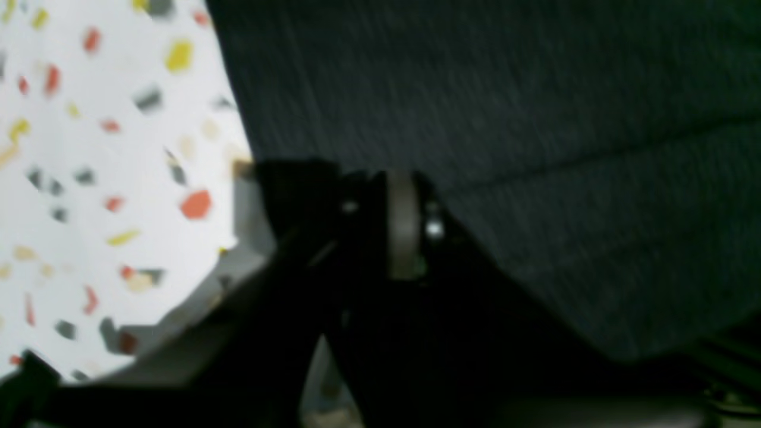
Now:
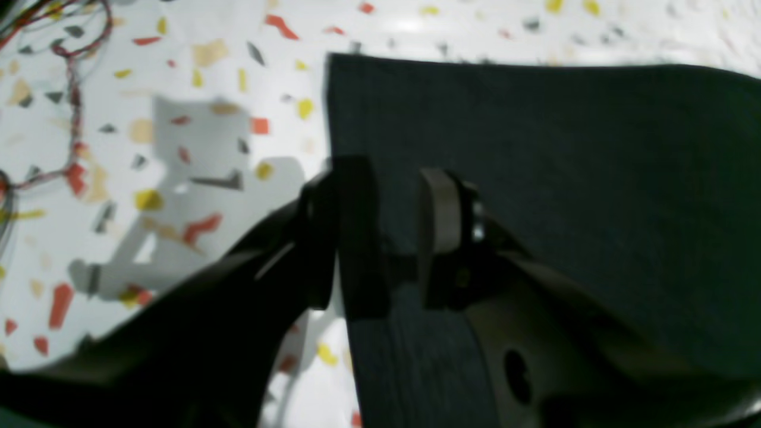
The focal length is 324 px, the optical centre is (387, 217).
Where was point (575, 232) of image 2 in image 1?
out of view
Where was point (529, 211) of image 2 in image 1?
out of view
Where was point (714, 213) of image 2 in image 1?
out of view
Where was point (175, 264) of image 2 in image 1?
out of view
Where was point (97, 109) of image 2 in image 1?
out of view
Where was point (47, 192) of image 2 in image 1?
out of view
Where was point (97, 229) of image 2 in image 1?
out of view
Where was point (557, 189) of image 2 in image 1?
out of view
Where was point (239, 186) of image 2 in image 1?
out of view
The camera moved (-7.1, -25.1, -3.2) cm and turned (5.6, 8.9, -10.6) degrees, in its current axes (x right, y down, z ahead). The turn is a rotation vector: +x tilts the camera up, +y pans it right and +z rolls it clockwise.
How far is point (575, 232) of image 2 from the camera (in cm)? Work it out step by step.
Same point in image 1: out of view, so can't triangulate
Depth ≈ 18.0 cm
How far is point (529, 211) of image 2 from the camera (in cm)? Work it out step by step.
Same point in image 1: out of view, so can't triangulate
Depth ≈ 17.9 cm
